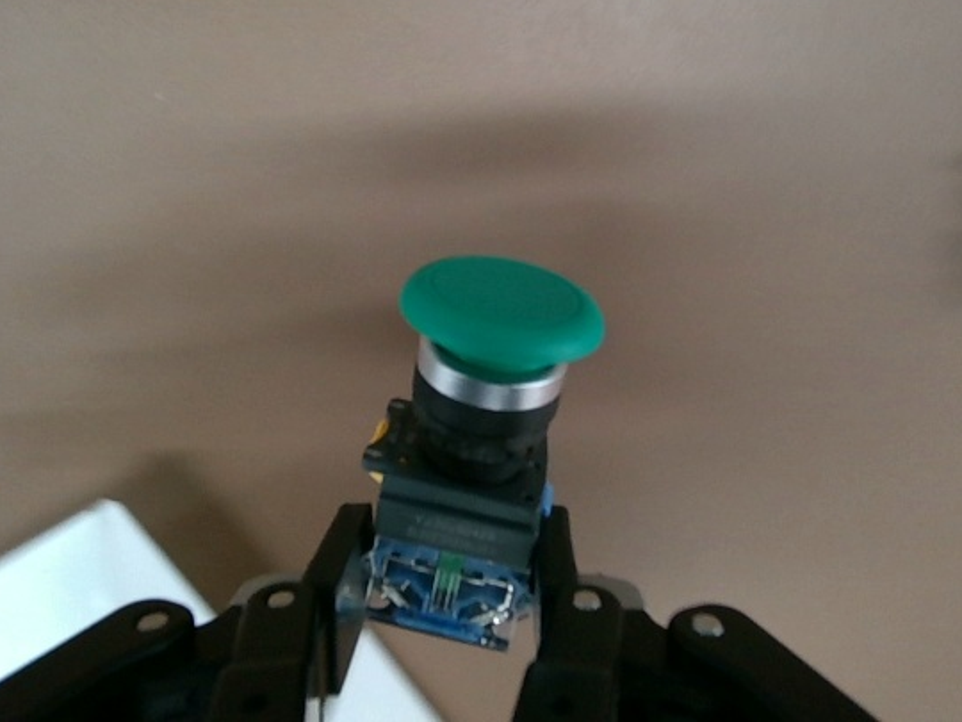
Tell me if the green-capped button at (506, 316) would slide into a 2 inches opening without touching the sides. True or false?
True.
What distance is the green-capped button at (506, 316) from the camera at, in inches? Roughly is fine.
Roughly 5 inches.
